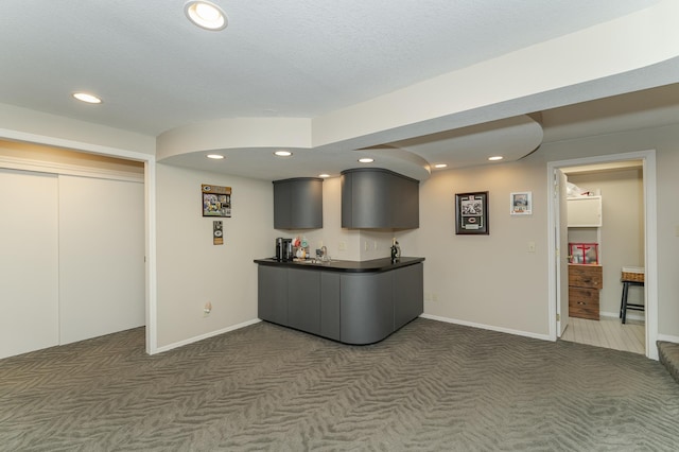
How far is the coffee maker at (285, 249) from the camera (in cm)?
466.4
